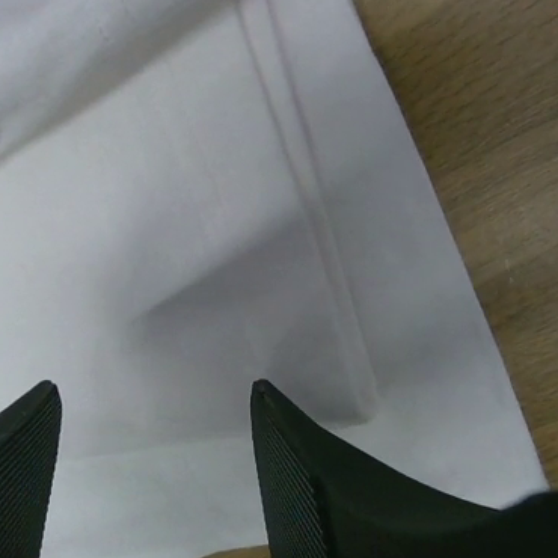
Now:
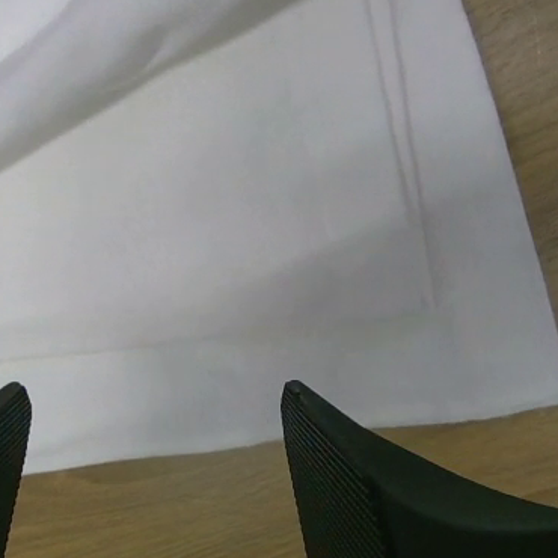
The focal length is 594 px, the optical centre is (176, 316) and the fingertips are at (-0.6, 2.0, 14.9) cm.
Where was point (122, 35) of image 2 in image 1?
out of view
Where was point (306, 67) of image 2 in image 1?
[189, 132]
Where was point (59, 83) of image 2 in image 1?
out of view
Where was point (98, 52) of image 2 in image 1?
out of view
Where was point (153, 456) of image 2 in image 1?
out of view
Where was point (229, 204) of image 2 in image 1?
[126, 298]
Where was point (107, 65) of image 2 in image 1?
out of view
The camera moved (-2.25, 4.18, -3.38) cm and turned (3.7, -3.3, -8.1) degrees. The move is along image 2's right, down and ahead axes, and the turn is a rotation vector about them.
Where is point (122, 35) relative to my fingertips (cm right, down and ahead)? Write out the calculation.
In image 1: out of view, so can't triangulate
Depth by eye: about 16.5 cm
Right of the camera = (x - centre x) * depth / focal length = (122 - 176) * 16.5 / 594 = -1.5 cm
Down from the camera = (y - centre y) * depth / focal length = (35 - 316) * 16.5 / 594 = -7.8 cm
Offset = (right, down, depth) - fingertips = (-1.5, -7.8, 16.5) - (-0.6, 2.0, 14.9) = (-0.9, -9.8, 1.6) cm
Would the fingertips close on that exact spot? no
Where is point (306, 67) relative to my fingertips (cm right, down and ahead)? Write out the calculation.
In image 1: (189, 132)
Lens distortion: small
Corrected for the turn = (189, 132) rotated by (-3.7, 3.3, 8.1) degrees = (245, 178)
Disparity in y = 178 - 67 = 111 px
Pixels from centre = 178 - 316 = -138 px
Depth = (focal length * move down - pixels from centre * move ahead) / disparity = (594 * 4.18 - (-138) * (-3.38)) / 111 = (2482.92 - 466.44) / 111 = 2016.48 / 111 = 18.2 cm
Right of the camera = (x - centre x) * depth / focal length = (306 - 176) * 18.2 / 594 = 4.0 cm
Down from the camera = (y - centre y) * depth / focal length = (67 - 316) * 18.2 / 594 = -7.6 cm
Offset = (right, down, depth) - fingertips = (4.0, -7.6, 18.2) - (-0.6, 2.0, 14.9) = (4.6, -9.6, 3.3) cm
Would the fingertips close on that exact spot? no
